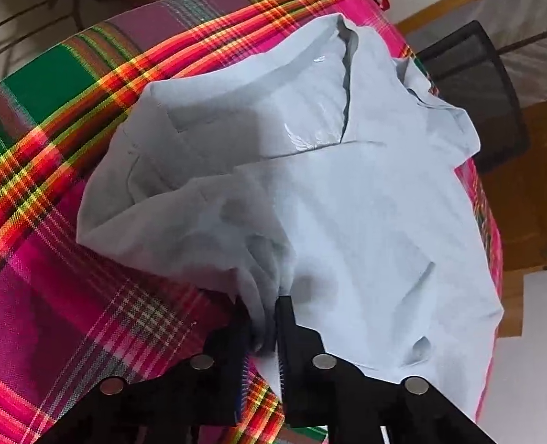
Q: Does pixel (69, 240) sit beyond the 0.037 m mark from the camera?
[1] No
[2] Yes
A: 2
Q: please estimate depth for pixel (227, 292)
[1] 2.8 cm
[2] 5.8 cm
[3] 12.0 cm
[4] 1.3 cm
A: 3
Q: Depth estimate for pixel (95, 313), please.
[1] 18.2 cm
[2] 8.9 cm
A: 2
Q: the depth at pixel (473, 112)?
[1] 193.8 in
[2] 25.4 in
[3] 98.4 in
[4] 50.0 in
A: 2
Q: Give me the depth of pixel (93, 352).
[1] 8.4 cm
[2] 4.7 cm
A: 1
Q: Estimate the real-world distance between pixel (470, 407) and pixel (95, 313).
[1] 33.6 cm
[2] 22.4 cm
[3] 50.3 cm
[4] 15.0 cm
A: 3
